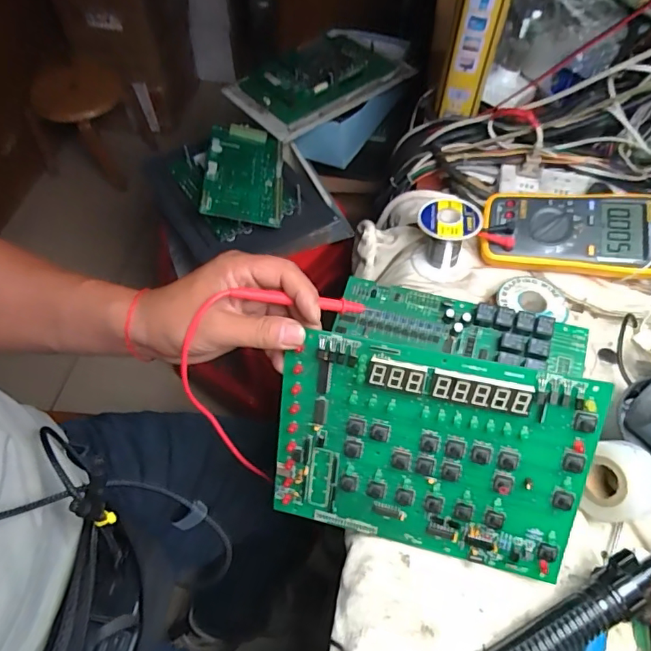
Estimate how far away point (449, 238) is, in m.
0.503
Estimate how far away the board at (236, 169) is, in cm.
78.2
